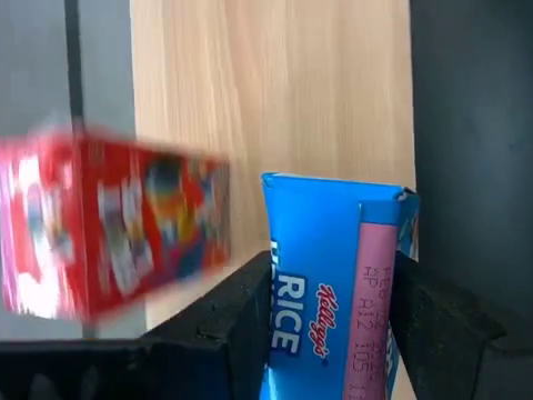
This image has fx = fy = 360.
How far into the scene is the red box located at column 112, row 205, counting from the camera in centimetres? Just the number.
14.8

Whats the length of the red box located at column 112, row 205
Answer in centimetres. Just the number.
11.9

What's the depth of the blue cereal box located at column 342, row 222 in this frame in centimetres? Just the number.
8.6

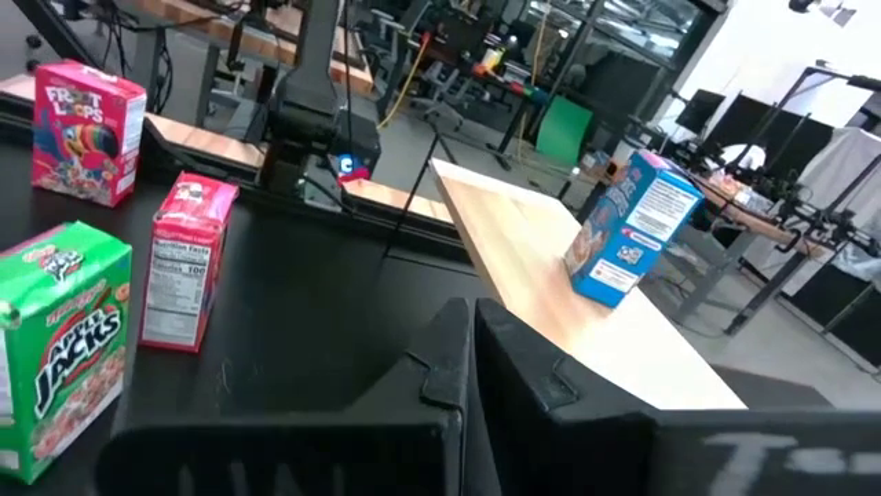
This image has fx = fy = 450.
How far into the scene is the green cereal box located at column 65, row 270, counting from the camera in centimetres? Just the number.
21.6

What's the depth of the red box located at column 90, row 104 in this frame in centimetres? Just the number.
40.3

